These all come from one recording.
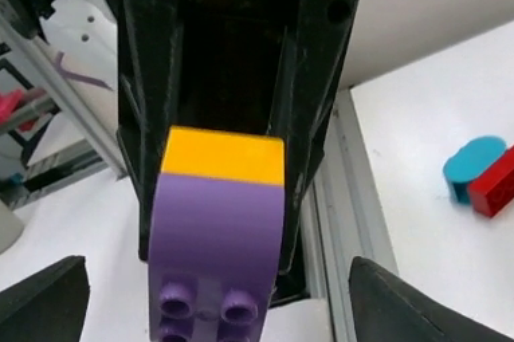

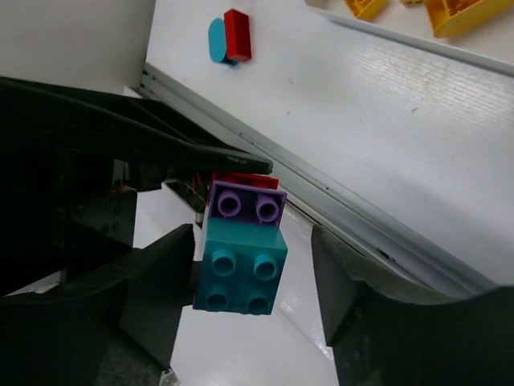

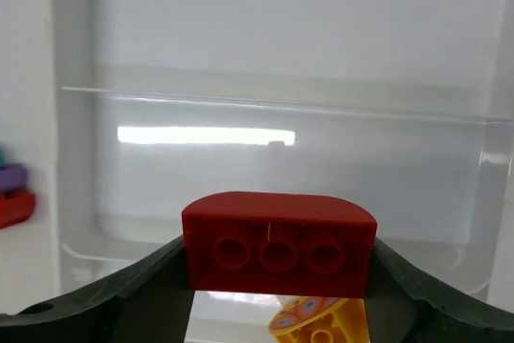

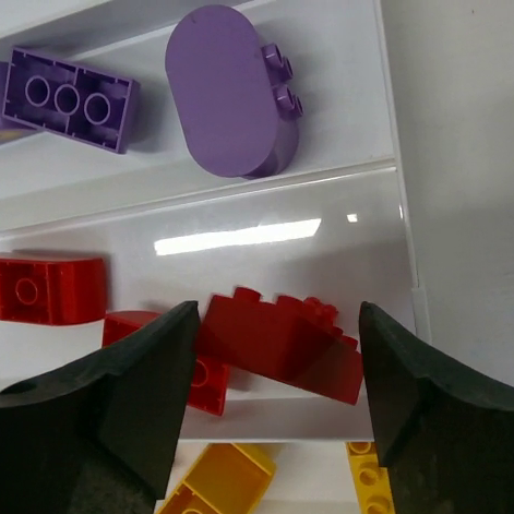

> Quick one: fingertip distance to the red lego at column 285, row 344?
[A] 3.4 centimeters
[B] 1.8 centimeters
B
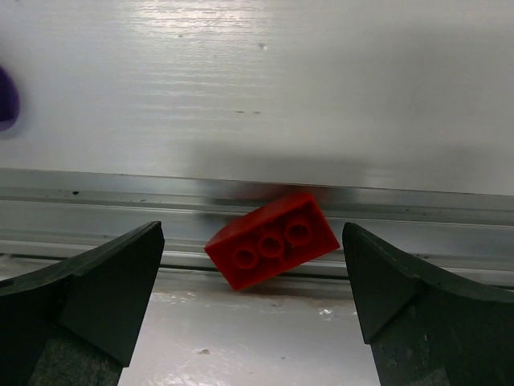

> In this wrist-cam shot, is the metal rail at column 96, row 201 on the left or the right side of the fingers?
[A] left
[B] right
A
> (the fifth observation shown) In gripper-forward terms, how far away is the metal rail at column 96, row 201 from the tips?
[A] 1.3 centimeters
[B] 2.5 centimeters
B
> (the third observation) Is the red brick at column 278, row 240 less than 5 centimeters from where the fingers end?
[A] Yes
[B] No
A
